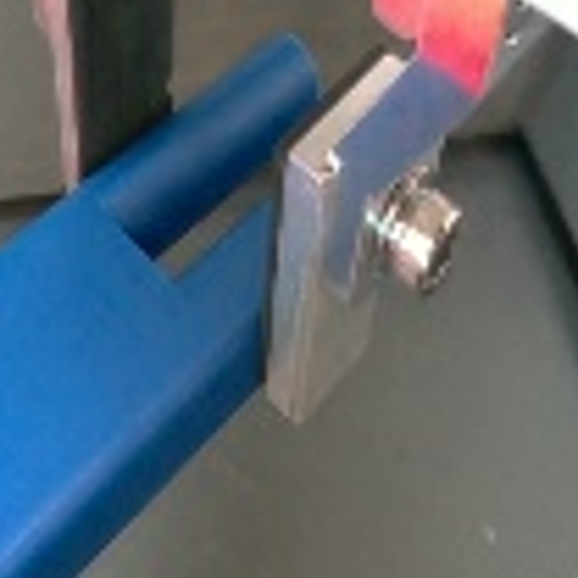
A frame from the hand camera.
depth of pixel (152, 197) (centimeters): 14.4
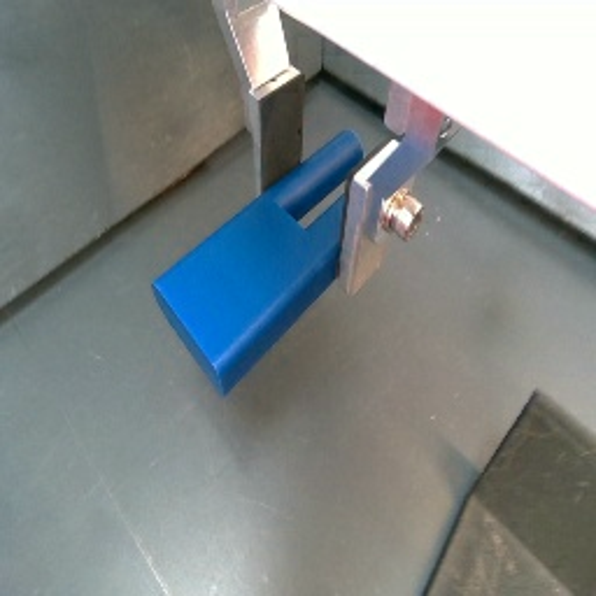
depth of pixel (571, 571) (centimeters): 13.3
